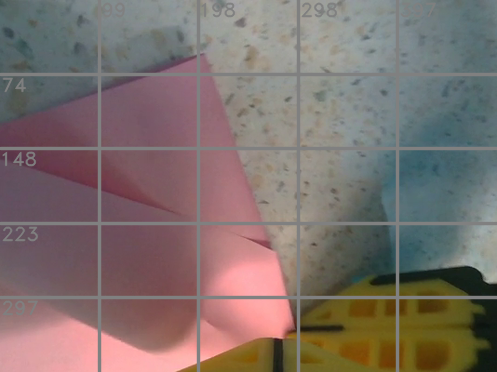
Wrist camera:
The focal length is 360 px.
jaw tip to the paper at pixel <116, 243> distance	2.0in
